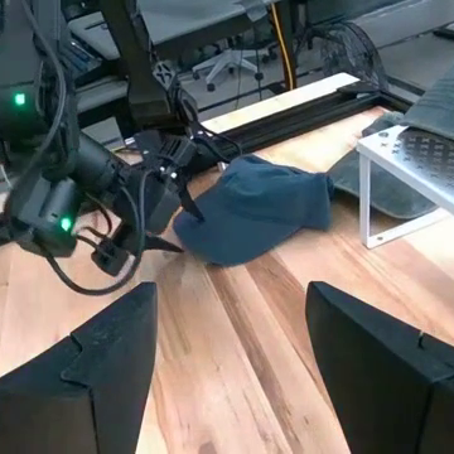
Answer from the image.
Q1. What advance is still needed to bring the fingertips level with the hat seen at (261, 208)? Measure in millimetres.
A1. 379 mm

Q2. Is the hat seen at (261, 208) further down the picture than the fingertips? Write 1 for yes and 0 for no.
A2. 0

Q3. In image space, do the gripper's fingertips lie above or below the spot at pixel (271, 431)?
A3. above

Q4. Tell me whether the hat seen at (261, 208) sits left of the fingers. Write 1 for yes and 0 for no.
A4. 0

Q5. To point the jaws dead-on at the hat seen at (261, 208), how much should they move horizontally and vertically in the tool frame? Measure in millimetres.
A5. 65 mm right, 98 mm down

